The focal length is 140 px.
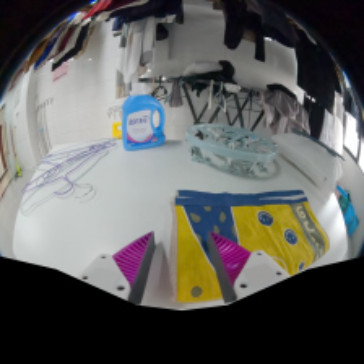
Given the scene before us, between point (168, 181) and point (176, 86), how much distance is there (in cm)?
107.1

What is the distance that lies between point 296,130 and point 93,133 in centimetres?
206.6

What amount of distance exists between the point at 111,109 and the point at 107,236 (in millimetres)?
1023

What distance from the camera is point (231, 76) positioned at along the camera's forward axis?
919 mm

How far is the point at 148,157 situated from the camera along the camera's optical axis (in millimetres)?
426

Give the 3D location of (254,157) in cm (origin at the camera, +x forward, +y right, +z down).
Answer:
(32.5, 18.3, -6.3)

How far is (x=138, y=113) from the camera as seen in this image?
1.320 ft

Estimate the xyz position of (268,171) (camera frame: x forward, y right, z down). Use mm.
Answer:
(404, 284, -33)

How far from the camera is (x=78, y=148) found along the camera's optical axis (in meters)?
0.48

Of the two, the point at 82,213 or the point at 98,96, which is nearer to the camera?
the point at 82,213

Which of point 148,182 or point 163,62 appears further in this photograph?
point 163,62

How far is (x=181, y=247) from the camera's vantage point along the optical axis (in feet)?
0.61

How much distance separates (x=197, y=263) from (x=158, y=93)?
1.03 meters

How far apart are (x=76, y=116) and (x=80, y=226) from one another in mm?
1940

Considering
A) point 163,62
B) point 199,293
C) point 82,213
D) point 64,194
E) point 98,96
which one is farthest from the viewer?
point 98,96

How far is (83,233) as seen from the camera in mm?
188

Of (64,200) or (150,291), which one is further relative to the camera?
(64,200)

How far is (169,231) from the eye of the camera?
0.709ft

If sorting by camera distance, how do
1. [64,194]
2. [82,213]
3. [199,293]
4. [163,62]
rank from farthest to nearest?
[163,62]
[64,194]
[82,213]
[199,293]

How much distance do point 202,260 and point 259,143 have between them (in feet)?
1.52

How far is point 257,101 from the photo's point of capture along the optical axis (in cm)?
86.6

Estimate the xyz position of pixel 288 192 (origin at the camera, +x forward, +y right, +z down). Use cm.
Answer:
(28.4, 26.8, 2.8)

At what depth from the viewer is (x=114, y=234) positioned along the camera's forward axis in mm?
198
